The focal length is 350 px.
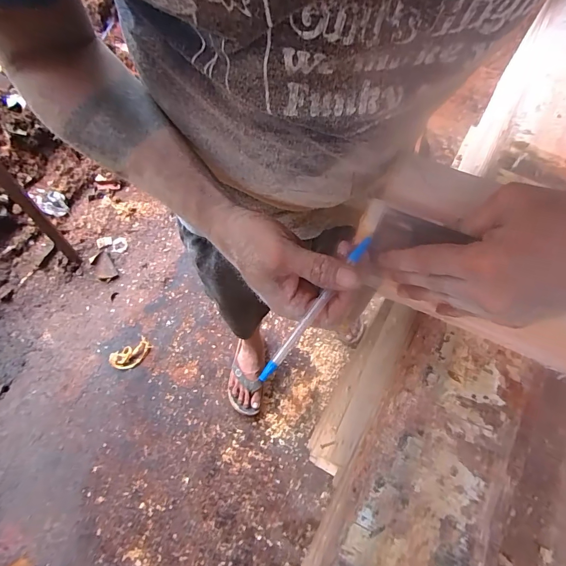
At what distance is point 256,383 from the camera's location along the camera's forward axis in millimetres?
1080

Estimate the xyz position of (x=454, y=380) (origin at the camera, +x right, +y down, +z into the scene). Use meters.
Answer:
(0.156, 0.089, 0.320)

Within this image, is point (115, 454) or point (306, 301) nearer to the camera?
point (306, 301)

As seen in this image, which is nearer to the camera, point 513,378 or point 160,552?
point 513,378

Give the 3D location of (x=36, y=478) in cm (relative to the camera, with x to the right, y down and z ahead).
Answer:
(-72.7, 57.6, 103.6)

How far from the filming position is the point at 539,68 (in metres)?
0.495

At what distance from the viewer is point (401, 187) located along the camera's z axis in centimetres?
30.0

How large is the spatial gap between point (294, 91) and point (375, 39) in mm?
60

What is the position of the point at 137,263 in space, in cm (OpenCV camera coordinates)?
(-54.6, -7.5, 131.7)

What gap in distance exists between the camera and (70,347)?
118.8cm

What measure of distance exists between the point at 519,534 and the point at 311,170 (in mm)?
359

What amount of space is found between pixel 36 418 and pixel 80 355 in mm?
215

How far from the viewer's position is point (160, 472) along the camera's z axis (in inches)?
40.19

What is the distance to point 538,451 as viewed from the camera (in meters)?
0.328

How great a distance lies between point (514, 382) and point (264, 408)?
0.880 metres

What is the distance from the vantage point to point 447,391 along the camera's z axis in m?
0.317

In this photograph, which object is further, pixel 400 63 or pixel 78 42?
pixel 78 42

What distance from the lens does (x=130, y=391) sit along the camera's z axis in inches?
43.42

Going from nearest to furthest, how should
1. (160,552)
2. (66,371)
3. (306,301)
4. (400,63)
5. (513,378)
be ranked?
(400,63)
(306,301)
(513,378)
(160,552)
(66,371)

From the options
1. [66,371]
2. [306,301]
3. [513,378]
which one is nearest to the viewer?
[306,301]

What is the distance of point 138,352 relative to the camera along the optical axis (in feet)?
3.775

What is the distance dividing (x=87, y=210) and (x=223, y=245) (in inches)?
52.13

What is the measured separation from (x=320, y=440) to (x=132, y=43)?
25.13 inches
